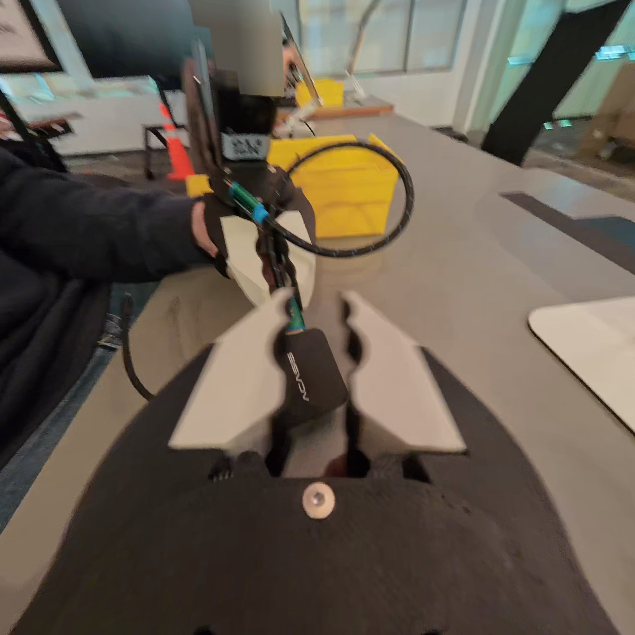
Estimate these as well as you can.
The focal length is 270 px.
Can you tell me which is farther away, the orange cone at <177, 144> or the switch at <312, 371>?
the orange cone
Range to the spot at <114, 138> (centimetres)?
394.6 cm
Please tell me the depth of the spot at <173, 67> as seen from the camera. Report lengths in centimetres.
272.0 cm
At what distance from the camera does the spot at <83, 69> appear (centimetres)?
347.0 cm
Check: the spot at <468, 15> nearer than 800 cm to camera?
yes
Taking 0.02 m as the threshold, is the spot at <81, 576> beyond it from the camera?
yes
